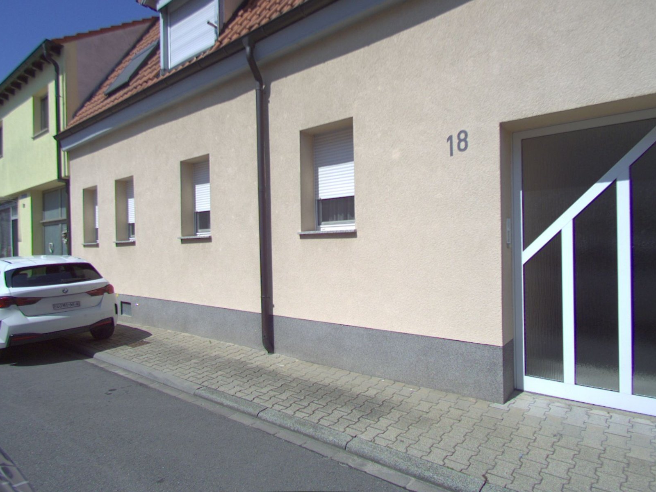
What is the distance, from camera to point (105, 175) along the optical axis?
8600 mm

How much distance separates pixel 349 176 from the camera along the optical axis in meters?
5.05

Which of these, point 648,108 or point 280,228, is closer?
point 648,108

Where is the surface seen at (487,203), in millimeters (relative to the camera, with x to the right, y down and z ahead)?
(1442, -369, 3769)

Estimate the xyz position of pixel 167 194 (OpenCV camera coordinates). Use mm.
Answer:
(-2818, -874, 7070)

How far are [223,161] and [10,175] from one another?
10936mm

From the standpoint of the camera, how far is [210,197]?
247 inches

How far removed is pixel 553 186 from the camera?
12.6 ft

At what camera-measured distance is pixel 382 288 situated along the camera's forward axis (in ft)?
14.5

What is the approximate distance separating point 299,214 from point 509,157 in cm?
248

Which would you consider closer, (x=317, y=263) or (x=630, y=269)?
(x=630, y=269)

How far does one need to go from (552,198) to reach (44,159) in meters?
12.0

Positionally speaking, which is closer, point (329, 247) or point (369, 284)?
point (369, 284)

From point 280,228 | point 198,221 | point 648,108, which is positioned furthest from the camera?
point 198,221

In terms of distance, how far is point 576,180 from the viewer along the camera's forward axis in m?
3.69

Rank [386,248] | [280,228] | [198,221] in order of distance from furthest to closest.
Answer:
[198,221]
[280,228]
[386,248]

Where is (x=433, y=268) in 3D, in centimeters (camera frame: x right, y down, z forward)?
(104, 21, 409)

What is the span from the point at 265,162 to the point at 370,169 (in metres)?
1.65

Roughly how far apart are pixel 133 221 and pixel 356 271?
5871 millimetres

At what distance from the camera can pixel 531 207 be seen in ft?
12.9

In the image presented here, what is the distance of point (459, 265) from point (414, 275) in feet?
1.57

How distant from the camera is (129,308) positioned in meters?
8.02

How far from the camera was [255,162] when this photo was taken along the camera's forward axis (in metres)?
5.67
